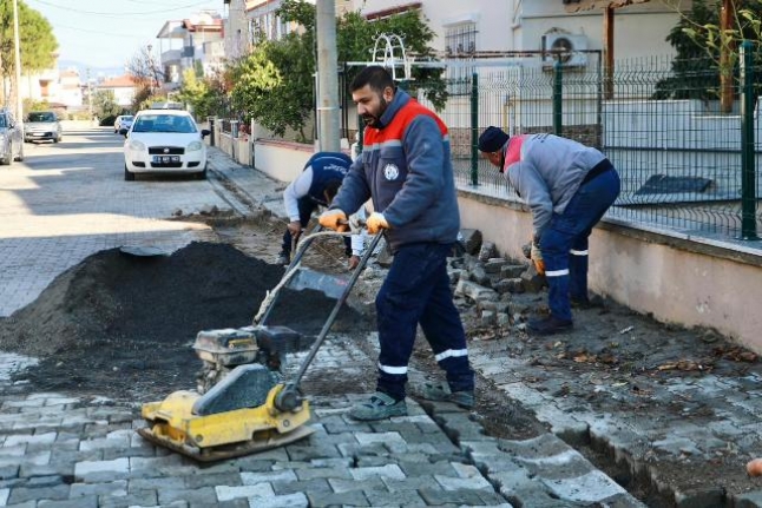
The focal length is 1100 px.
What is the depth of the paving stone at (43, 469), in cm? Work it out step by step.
Edges: (20, 469), (73, 469)
Real size ≈ 25.9 cm
Size in pixels = 73 − 20 = 53 px
Distance from the camera = focal length × real size / size in pixels = 1100 × 25.9 / 53 = 537.5 cm
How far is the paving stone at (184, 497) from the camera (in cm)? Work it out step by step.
Edges: (157, 497), (216, 497)
Real size ≈ 26.3 cm
Size in pixels = 216 − 157 = 59 px
Distance from the camera = focal length × real size / size in pixels = 1100 × 26.3 / 59 = 490.3 cm
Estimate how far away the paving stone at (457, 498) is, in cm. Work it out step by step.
Edges: (419, 495), (488, 500)
Real size ≈ 31.7 cm
Size in pixels = √((488 − 419)² + (500 − 495)²) = 69 px
Distance from the camera = focal length × real size / size in pixels = 1100 × 31.7 / 69 = 505.4 cm
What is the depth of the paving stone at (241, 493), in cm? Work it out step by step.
Edges: (215, 493), (273, 490)
Real size ≈ 26.3 cm
Size in pixels = √((273 − 215)² + (493 − 490)²) = 58 px
Distance from the camera = focal length × real size / size in pixels = 1100 × 26.3 / 58 = 498.8 cm
